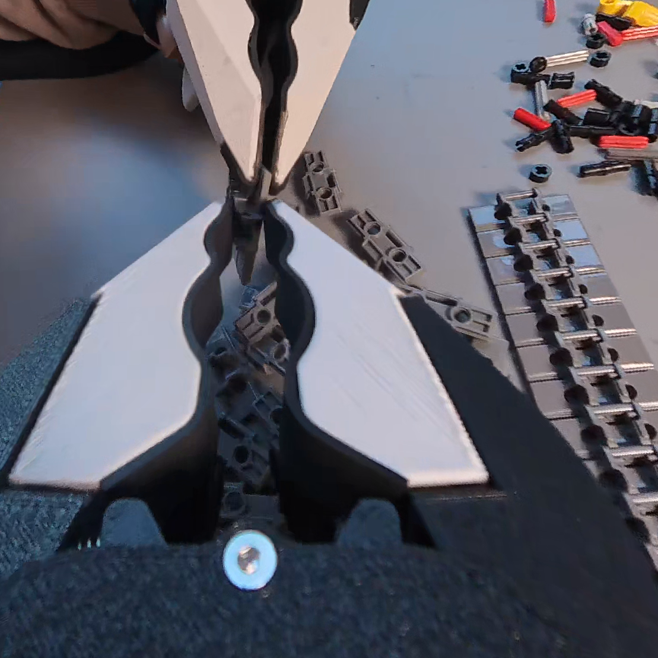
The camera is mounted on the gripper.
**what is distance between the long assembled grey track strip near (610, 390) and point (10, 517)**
approx. 170 mm

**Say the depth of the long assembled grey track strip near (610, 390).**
approx. 172 mm

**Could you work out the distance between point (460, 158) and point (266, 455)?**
approx. 151 mm

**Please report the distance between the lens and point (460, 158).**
approx. 217 mm

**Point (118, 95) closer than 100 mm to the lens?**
no

